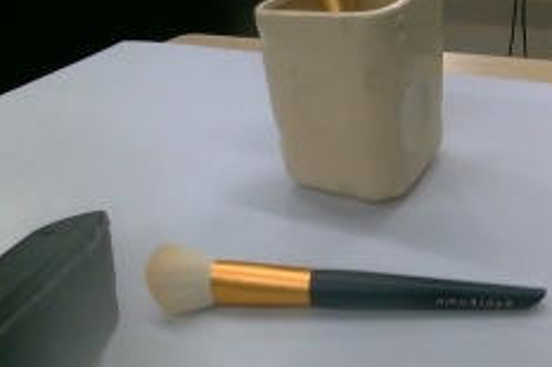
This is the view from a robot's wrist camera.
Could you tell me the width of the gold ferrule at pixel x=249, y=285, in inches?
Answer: Approximately 0.7 in.
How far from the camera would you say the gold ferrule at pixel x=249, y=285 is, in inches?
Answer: Approximately 9.2 in.
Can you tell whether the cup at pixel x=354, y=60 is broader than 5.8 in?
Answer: Nope.
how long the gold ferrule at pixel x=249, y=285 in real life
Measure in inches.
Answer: Approximately 1.8 in.
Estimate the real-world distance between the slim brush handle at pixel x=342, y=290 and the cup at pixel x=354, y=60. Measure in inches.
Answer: Approximately 4.2 in.
